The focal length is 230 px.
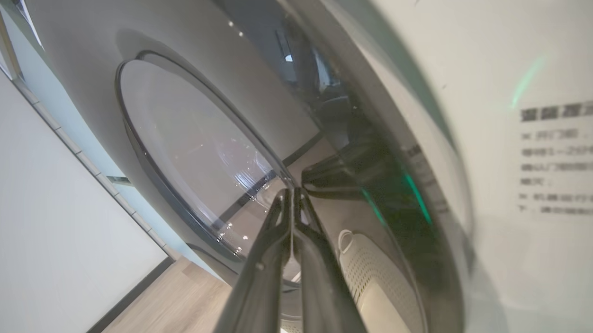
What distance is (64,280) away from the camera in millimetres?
813

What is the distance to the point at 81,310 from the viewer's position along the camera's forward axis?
828 millimetres

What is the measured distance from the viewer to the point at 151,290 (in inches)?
32.34

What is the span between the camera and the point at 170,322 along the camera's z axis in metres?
0.67

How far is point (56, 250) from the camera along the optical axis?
2.593 ft

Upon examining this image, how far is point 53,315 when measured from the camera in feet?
2.58

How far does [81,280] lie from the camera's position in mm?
852

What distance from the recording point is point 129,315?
74.7 centimetres

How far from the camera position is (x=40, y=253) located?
75.6cm
